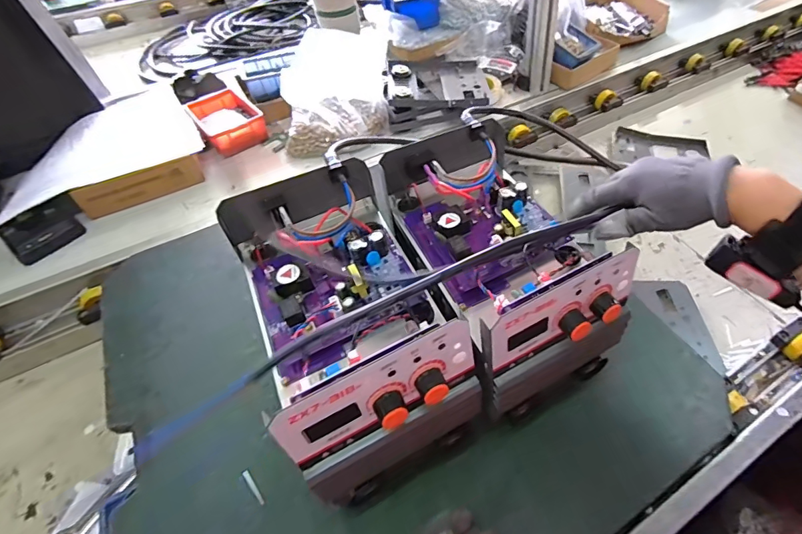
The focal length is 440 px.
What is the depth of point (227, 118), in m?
0.81
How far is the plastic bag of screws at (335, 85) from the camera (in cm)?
75.5
